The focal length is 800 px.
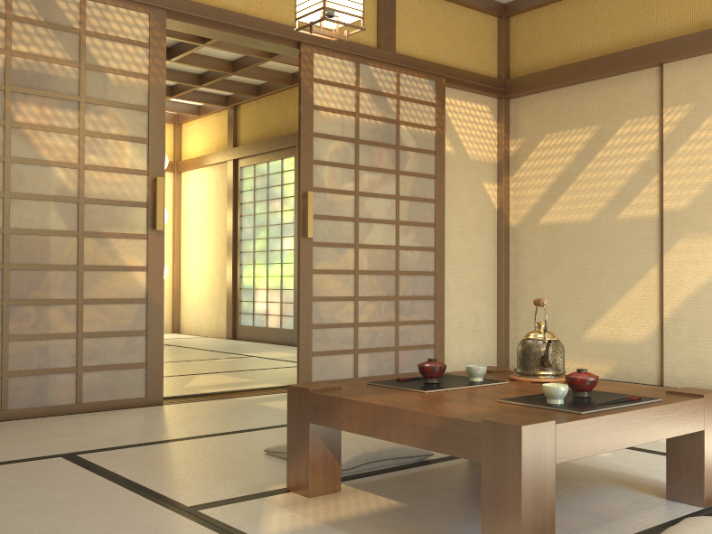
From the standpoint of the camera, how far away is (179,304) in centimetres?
1113

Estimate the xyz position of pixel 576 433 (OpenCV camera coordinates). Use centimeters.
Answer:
(56, 42, 202)

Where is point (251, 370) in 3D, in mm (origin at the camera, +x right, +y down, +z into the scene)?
(-819, 817, 6325)

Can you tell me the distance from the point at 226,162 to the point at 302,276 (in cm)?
534

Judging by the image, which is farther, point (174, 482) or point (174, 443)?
point (174, 443)

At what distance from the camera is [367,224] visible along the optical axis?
219 inches

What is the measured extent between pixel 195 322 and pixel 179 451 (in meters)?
7.64

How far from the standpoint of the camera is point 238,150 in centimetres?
984

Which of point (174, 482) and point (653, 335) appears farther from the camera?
point (653, 335)

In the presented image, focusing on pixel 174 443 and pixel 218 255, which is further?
pixel 218 255

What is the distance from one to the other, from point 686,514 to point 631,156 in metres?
3.81

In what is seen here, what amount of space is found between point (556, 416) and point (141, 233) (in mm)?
3054

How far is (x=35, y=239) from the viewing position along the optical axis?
4185 mm

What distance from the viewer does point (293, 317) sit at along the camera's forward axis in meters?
9.02

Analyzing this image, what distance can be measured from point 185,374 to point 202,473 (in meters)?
3.25

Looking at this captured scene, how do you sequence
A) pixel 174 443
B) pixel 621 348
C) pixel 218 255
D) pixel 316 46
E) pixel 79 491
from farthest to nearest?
1. pixel 218 255
2. pixel 621 348
3. pixel 316 46
4. pixel 174 443
5. pixel 79 491

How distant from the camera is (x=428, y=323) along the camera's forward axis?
19.4 feet

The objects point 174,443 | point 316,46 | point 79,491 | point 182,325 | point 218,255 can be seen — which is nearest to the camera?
point 79,491

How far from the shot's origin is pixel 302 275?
5.21 metres

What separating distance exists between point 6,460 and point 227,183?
719cm

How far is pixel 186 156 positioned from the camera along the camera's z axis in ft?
36.3

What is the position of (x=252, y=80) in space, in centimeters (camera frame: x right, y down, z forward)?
(-119, -215, 932)

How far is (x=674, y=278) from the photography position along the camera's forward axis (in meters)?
5.40
